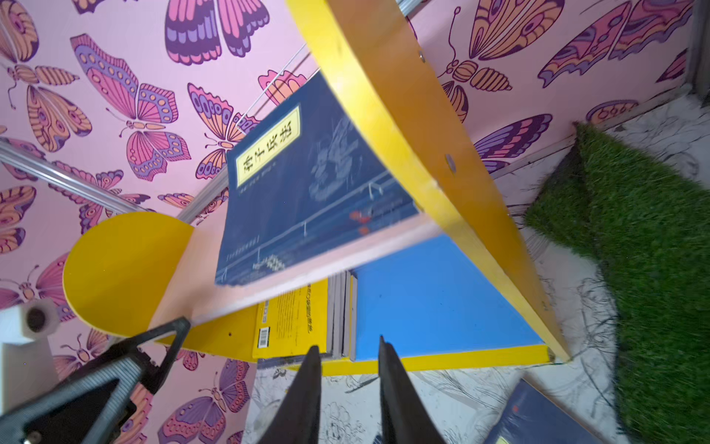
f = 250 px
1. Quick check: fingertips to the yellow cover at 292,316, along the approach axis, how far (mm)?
About 281 mm, forward only.
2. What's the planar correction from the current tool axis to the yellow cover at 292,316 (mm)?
The in-plane displacement from the gripper axis to the yellow cover at 292,316 amounts to 111 mm to the left and 280 mm down.
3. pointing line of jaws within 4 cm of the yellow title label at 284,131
nope
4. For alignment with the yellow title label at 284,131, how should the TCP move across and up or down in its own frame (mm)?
It's 56 mm to the left and 54 mm up in the gripper's frame.
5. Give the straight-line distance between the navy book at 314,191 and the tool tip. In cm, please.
Around 9.4 cm, I'd say.
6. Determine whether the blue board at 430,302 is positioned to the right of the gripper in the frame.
yep
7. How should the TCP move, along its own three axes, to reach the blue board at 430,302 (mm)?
The TCP reaches the blue board at 430,302 after a tool-frame translation of 123 mm to the right, 195 mm down and 229 mm forward.
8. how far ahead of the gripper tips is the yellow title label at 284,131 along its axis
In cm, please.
Roughly 15.5 cm.
